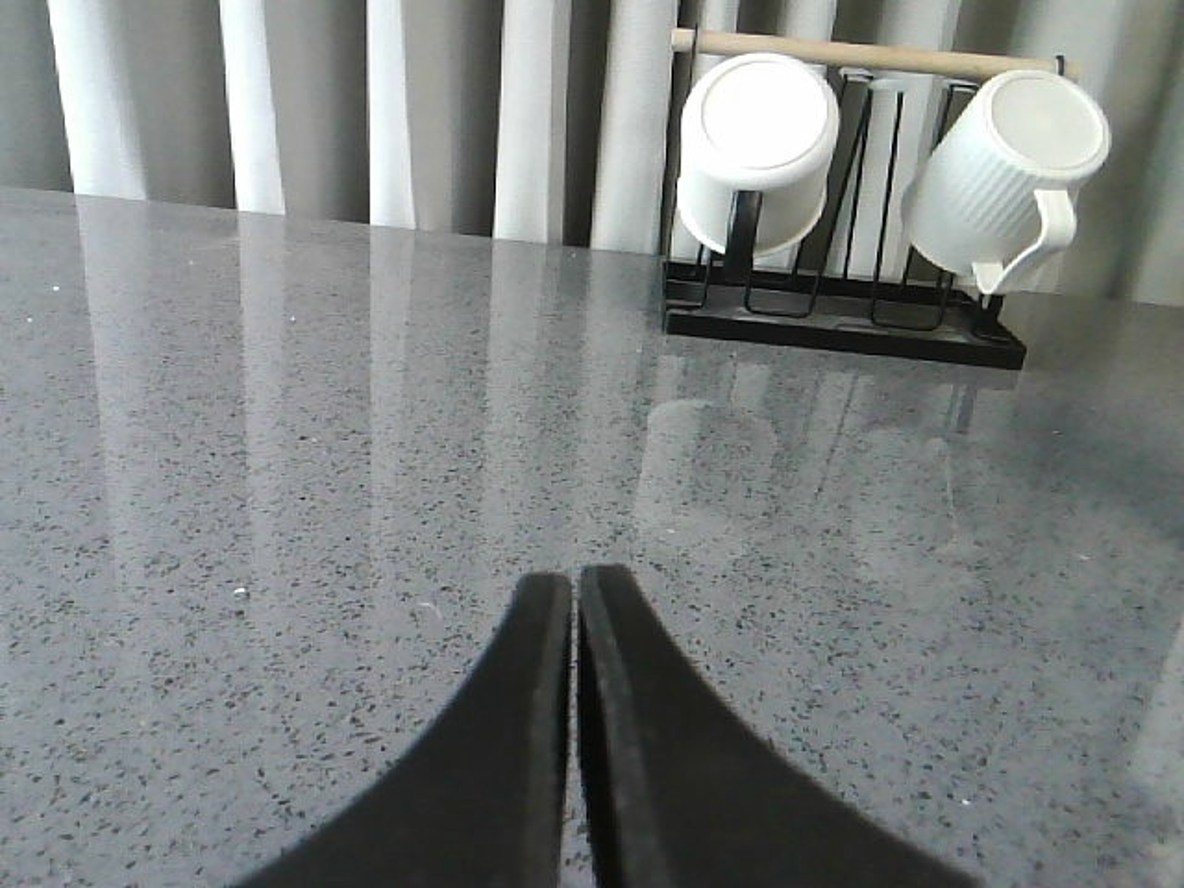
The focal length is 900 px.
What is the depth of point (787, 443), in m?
0.44
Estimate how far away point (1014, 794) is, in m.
0.25
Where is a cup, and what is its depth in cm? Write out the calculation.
Pixel: (988, 211)
Endpoints: (948, 134), (1075, 223)
Size in pixels = sqrt((1075 - 948)^2 + (223 - 134)^2) = 155 px
Real size ≈ 8.9 cm
Distance = focal length * real size / size in pixels = 900 * 8.9 / 155 = 51.7 cm
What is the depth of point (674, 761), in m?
0.07
